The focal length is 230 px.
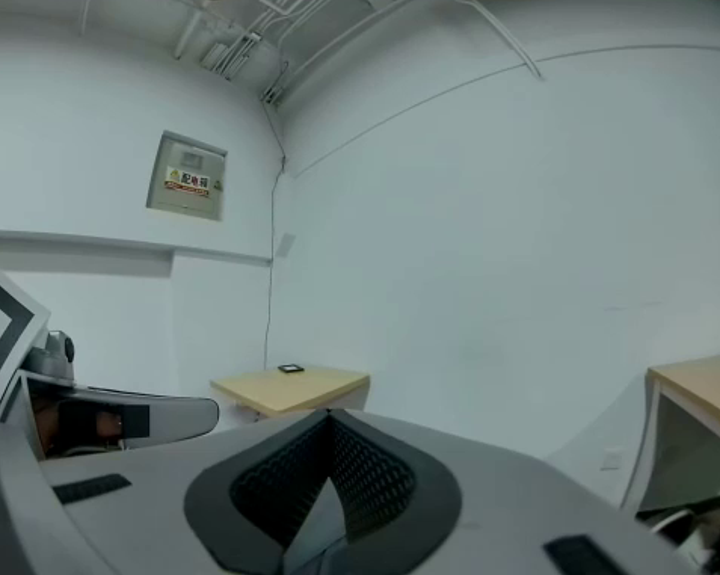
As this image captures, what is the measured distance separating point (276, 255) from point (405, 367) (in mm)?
1041

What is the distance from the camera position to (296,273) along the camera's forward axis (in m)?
1.403

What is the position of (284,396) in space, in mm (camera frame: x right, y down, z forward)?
(-268, 395, 746)

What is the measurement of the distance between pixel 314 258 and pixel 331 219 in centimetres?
24.8

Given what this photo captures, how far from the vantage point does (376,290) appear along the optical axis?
107.2cm

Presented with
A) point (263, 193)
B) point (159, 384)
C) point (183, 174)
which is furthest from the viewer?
point (263, 193)

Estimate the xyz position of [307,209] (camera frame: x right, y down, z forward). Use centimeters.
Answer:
(-32.9, -50.0, 137.8)

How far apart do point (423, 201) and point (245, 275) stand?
107.1cm

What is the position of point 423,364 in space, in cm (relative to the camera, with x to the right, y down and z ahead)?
(27.1, 32.3, 92.6)

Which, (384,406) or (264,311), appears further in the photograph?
(264,311)

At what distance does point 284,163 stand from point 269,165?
124 millimetres

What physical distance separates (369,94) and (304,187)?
0.704 metres

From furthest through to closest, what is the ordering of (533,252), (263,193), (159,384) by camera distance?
(263,193) > (159,384) > (533,252)

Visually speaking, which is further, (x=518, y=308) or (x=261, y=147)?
(x=261, y=147)

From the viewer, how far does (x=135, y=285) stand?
2.748 feet

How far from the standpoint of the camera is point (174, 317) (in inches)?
36.48

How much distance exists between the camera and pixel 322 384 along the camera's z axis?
0.919 metres

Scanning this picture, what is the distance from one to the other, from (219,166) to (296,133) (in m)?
0.639

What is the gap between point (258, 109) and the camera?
1.409 metres

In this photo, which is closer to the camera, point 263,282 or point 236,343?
point 236,343

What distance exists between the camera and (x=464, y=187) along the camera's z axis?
33.72 inches

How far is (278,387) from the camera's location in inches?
33.94

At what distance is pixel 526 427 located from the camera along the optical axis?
67.3 centimetres
